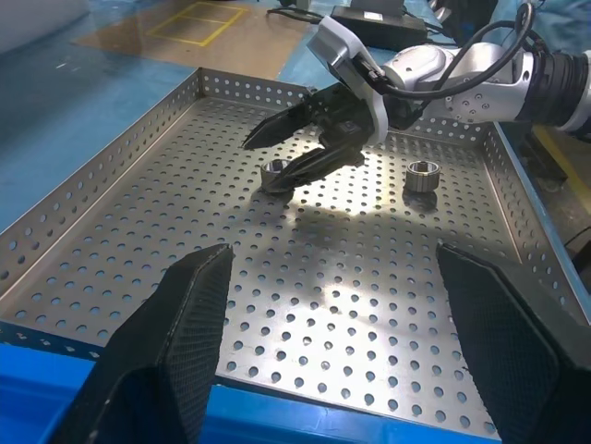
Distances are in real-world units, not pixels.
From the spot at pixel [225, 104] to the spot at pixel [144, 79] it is 14.0 cm.
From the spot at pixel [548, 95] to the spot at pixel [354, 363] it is 27.9 cm.
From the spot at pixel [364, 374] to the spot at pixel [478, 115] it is 25.1 cm.
